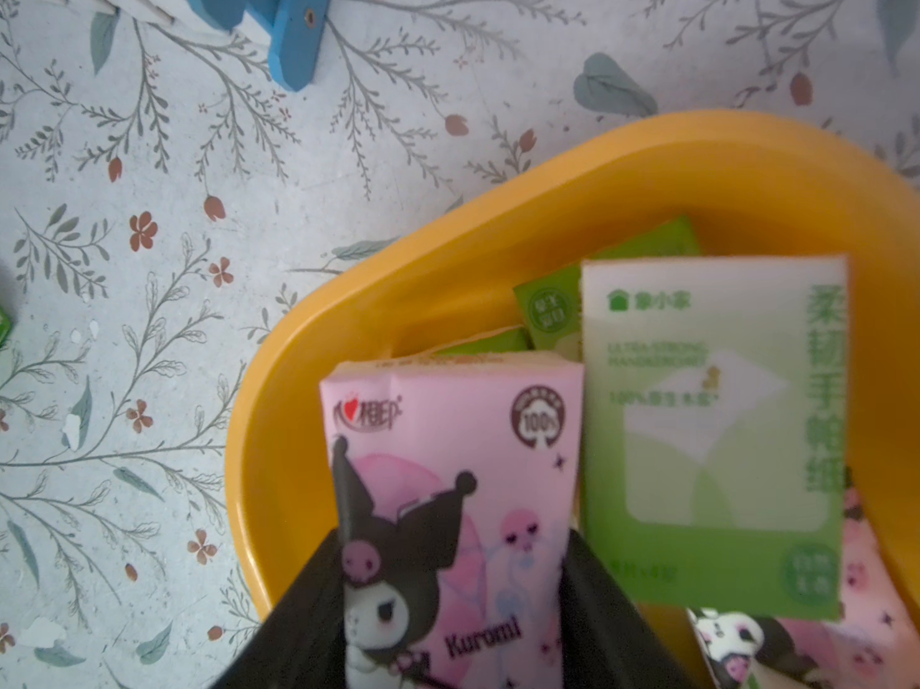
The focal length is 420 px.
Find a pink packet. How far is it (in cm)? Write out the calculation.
Position in the image: (455, 437)
Edge pixels: (339, 524), (568, 524)
Size in pixels = 568 − 339 = 229 px
Real size ≈ 4.3 cm
Distance from the camera = focal length × real size / size in pixels = 420 × 4.3 / 229 = 7.9 cm
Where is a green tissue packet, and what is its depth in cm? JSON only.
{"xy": [716, 341], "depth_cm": 8.8}
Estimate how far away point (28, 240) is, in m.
0.207
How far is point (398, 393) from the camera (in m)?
0.079
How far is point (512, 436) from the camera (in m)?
0.077
